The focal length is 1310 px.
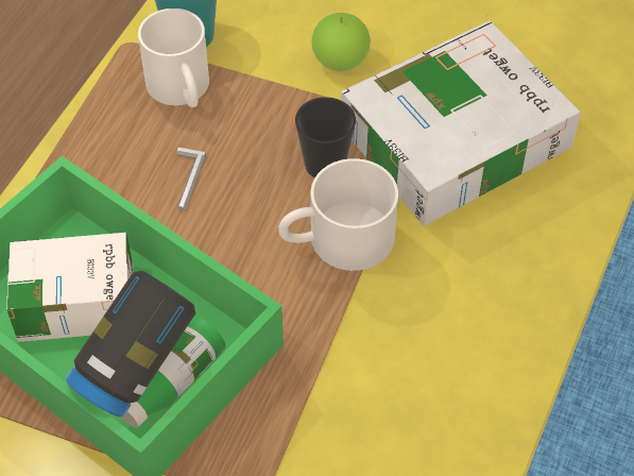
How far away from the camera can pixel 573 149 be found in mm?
1482

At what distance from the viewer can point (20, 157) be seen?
6.981 feet

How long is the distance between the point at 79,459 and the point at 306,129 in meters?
0.44

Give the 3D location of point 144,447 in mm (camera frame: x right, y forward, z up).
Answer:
(-155, 1180, -189)

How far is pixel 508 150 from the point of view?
4.589 ft

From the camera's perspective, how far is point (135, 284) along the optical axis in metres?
1.20

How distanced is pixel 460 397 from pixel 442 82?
14.45 inches

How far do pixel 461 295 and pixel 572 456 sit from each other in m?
0.97

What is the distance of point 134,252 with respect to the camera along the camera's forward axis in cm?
139.2

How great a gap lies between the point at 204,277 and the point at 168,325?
5.12 inches

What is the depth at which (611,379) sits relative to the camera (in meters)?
2.33

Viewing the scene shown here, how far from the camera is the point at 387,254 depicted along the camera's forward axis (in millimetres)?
1389

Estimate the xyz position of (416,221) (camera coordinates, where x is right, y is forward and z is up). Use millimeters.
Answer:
(109, 1423, 18)

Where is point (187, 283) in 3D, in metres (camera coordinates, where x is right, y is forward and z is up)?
(-0.135, 1.358, -0.047)

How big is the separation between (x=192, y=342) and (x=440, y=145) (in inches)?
13.69

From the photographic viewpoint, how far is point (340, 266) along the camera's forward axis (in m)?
1.38

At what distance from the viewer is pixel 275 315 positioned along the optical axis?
4.158ft
